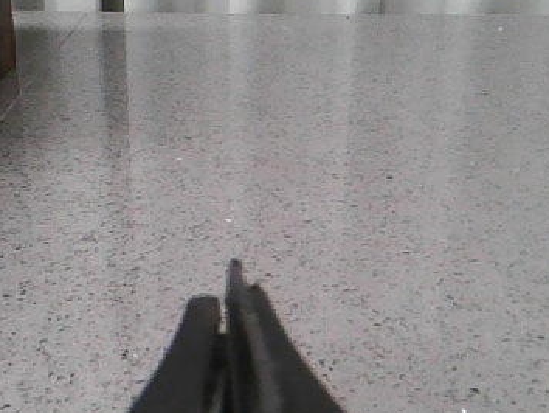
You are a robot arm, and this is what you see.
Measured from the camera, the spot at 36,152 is 433 millimeters away.
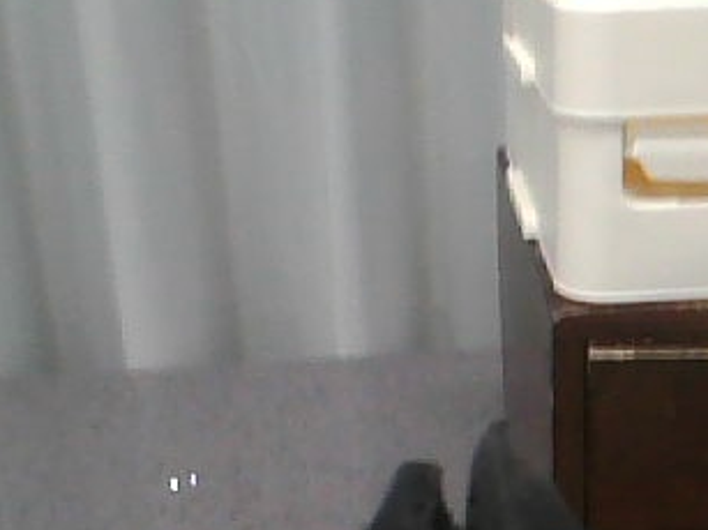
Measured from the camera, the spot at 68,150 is 817 millimeters away.
